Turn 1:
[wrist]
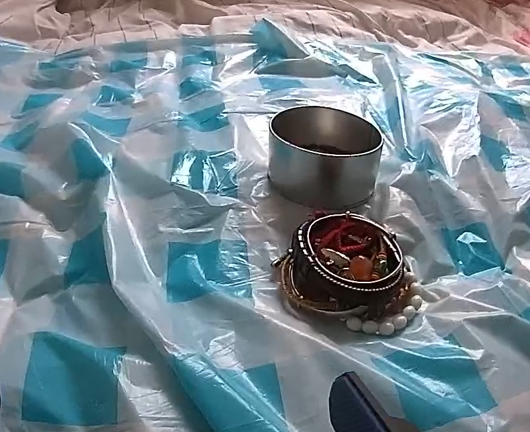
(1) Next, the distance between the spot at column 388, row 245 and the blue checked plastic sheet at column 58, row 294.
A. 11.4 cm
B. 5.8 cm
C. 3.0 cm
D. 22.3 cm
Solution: D
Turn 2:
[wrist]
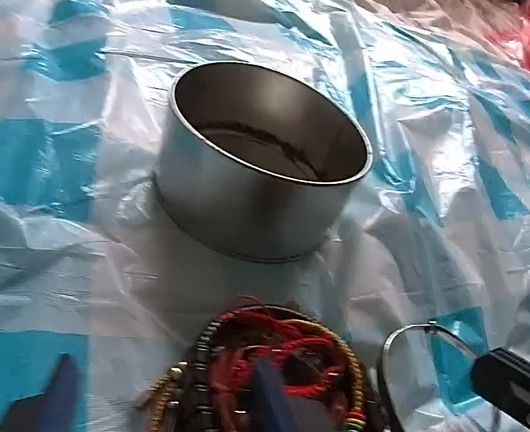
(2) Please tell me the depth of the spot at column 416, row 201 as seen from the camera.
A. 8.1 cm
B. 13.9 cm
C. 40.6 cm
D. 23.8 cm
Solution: D
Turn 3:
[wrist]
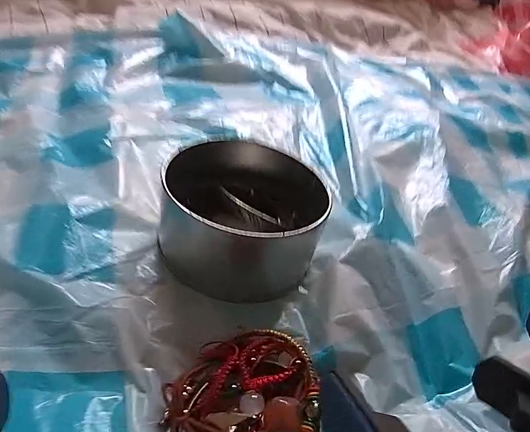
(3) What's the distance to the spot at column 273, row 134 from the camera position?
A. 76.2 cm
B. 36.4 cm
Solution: B
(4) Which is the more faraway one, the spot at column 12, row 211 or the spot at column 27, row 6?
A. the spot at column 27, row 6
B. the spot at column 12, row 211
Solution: A
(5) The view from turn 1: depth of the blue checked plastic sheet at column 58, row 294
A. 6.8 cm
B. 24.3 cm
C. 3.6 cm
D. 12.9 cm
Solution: B
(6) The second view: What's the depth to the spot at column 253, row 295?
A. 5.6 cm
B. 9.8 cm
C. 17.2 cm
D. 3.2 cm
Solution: C
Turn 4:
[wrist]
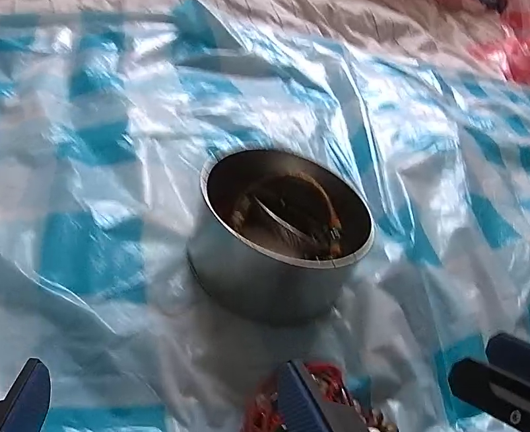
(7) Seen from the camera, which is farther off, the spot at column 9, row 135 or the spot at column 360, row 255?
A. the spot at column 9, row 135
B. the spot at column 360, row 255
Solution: A
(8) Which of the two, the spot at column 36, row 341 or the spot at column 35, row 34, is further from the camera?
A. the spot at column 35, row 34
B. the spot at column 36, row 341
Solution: A
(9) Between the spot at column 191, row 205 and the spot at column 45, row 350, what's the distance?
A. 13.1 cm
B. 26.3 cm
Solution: A
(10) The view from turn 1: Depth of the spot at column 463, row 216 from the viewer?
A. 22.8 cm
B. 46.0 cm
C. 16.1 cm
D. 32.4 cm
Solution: D
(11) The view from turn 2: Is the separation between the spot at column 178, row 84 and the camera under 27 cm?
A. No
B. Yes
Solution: B
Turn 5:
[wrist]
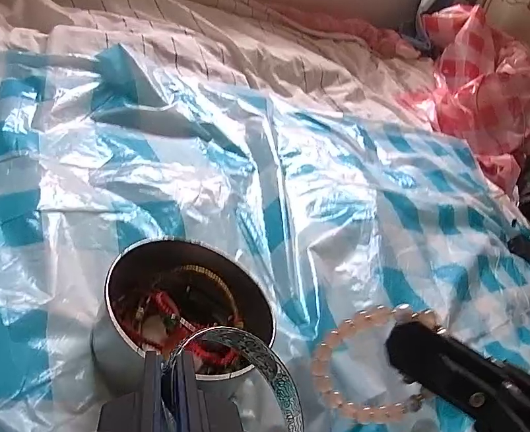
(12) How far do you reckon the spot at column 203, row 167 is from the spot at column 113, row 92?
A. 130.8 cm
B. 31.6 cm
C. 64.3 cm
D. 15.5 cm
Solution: D
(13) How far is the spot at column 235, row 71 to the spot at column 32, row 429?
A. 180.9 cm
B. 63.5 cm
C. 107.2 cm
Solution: B
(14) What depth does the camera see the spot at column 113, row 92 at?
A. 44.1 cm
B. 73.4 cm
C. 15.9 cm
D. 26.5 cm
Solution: A
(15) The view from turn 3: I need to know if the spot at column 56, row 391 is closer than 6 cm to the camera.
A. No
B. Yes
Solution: A
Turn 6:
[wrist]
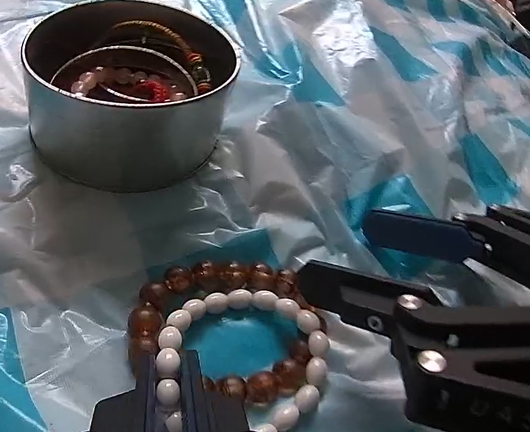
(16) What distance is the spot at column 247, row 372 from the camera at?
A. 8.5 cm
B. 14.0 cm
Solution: B
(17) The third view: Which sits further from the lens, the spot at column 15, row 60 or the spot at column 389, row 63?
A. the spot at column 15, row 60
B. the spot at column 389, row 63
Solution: B
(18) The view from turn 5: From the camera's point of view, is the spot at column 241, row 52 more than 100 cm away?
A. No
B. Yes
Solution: A
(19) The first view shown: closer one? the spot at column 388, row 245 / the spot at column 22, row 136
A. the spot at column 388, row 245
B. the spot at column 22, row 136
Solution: A
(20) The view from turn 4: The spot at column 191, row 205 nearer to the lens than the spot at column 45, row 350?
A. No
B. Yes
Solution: A
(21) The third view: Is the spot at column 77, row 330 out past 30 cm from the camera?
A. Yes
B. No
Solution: B
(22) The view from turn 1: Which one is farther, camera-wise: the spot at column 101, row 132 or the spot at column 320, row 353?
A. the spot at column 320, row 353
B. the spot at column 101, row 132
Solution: B
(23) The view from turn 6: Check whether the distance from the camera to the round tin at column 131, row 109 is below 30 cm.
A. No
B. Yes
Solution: B
